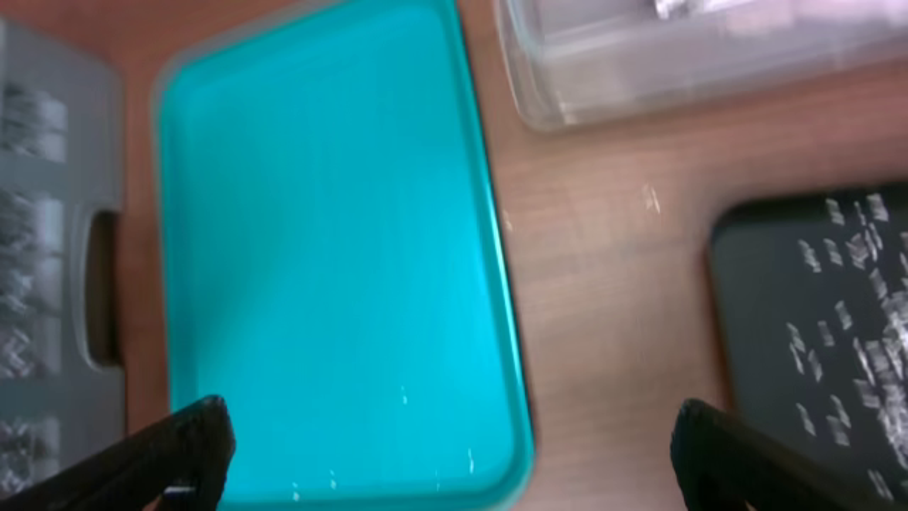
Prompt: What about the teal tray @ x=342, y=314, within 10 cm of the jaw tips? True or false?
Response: False.

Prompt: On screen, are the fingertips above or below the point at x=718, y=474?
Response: Above.

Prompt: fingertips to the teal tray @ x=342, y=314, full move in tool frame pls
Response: Left: 8.8 cm, down: 12.7 cm, forward: 24.5 cm.

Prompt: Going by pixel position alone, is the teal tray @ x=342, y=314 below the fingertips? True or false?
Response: False.

